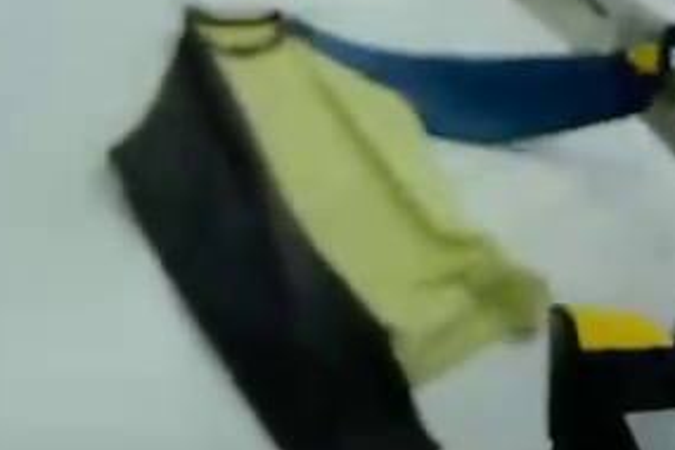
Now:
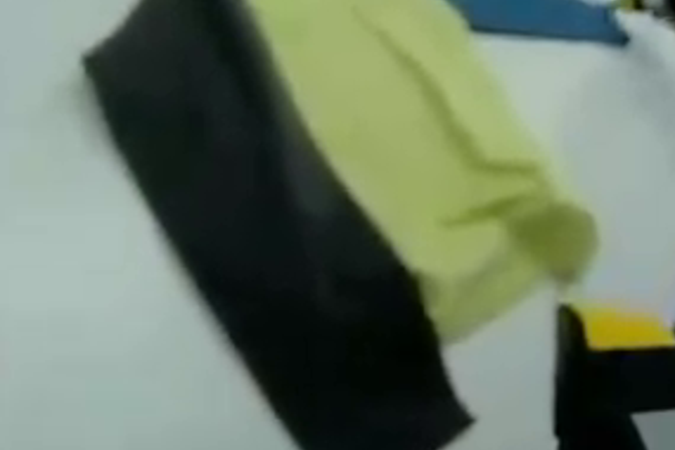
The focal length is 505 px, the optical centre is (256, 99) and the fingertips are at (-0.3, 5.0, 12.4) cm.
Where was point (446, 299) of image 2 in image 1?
[413, 349]
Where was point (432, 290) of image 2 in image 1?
[400, 341]
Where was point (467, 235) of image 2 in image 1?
[430, 296]
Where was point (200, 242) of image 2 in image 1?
[206, 302]
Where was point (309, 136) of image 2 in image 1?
[293, 215]
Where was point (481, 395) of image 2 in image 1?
[446, 428]
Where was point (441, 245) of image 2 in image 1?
[408, 303]
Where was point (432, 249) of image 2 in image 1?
[399, 307]
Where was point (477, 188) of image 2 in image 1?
[436, 258]
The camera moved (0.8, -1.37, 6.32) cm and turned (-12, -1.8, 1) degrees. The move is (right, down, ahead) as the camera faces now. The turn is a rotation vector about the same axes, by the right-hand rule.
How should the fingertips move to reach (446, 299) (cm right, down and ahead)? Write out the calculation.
Match in image 1: (413, 349)
Lens distortion: too large to triangulate
Depth: about 23.9 cm
Right of the camera: about 10.1 cm
Down from the camera: about 10.6 cm
From the fingertips = (right, down, depth) - fingertips = (10.1, 10.6, 23.9) - (-0.3, 5.0, 12.4) = (10.4, 5.6, 11.5) cm
If I closed now, would that point be between the fingertips? no
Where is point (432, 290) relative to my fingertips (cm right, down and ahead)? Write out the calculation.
Match in image 1: (400, 341)
Lens distortion: too large to triangulate
Depth: about 24.1 cm
Right of the camera: about 9.2 cm
Down from the camera: about 10.0 cm
From the fingertips = (right, down, depth) - fingertips = (9.2, 10.0, 24.1) - (-0.3, 5.0, 12.4) = (9.5, 5.0, 11.7) cm
If I closed now, would that point be between the fingertips? no
